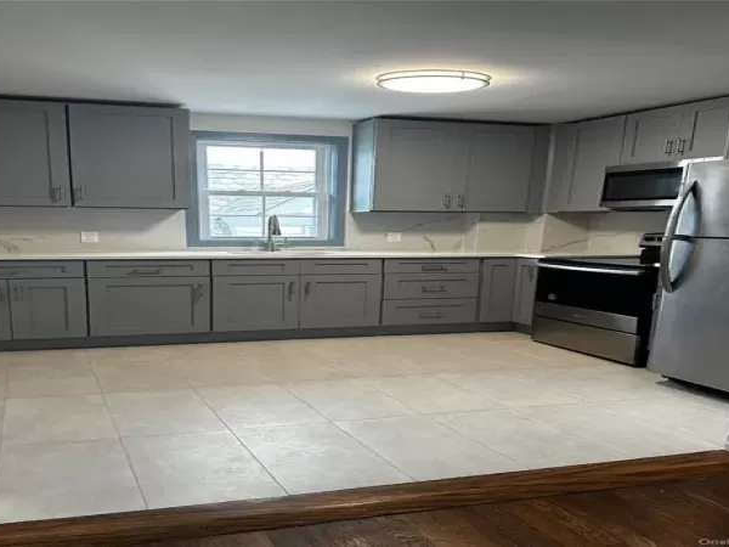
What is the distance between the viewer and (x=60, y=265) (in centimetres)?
411

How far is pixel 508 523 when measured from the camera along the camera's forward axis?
1902 mm

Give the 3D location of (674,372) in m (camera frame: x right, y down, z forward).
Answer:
(2.00, 0.64, 3.73)

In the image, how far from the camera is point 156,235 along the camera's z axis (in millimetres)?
4816

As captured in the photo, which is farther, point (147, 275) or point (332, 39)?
point (147, 275)

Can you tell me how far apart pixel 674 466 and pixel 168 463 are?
2125mm

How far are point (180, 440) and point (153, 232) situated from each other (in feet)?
8.66

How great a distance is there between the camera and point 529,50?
9.11 ft

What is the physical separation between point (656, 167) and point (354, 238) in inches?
101

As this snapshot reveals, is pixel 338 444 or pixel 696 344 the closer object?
pixel 338 444

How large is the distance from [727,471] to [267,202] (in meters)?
3.93

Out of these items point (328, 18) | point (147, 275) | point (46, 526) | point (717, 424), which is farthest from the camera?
point (147, 275)

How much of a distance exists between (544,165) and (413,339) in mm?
2109

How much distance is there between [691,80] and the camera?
3.48m

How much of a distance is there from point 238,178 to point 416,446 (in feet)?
10.6

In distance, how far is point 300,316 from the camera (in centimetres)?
480

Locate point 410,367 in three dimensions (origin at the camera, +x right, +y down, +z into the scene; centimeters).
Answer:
(32, 67, 406)

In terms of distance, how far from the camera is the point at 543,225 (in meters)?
5.63

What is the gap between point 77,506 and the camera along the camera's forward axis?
2009 millimetres

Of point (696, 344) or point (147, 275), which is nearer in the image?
point (696, 344)

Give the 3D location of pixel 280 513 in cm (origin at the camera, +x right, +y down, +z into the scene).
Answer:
(-29, 81, 189)

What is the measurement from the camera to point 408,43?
8.79 feet

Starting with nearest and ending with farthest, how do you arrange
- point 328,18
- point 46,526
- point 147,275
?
1. point 46,526
2. point 328,18
3. point 147,275
